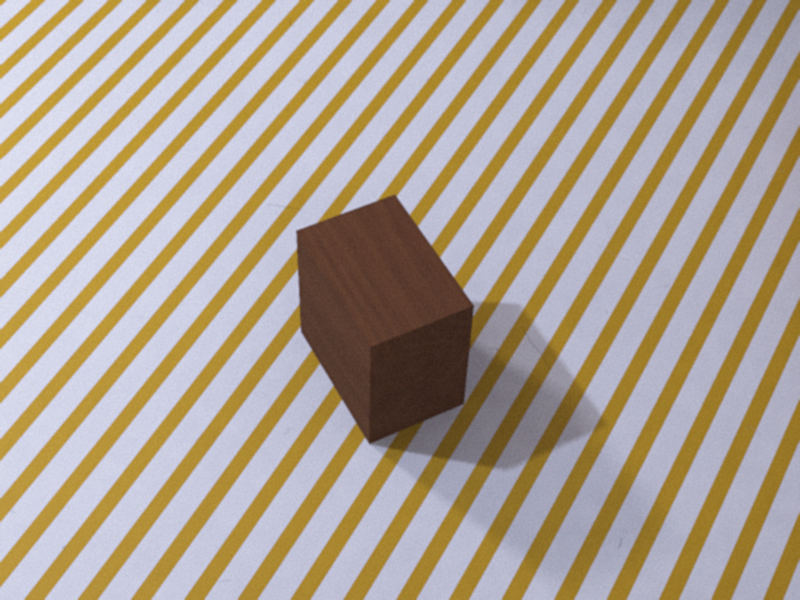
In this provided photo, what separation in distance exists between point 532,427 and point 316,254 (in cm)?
7.5

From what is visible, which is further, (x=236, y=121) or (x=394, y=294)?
(x=236, y=121)

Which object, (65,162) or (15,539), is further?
(65,162)

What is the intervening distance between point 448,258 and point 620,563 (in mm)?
108

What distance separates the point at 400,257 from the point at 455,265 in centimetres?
5.7

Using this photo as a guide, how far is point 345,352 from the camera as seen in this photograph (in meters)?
0.373

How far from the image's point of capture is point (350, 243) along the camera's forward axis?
1.220 feet

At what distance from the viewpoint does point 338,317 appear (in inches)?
14.46

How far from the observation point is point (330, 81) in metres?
0.473

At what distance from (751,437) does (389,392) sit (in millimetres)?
99

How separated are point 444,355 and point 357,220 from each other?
4.2 centimetres

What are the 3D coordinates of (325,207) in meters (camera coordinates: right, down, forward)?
(-0.022, -0.028, 0.437)

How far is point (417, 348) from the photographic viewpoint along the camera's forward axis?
36.2 cm

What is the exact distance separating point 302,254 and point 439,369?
4.6cm

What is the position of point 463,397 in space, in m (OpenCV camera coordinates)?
(0.017, 0.026, 0.390)

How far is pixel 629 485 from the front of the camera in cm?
37.8

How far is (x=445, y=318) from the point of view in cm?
35.8

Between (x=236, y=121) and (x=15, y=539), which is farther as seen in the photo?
(x=236, y=121)

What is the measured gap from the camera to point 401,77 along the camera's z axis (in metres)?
0.475

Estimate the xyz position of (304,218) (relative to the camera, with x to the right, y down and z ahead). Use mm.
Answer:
(-29, -24, 434)

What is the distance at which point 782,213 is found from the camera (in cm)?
44.0
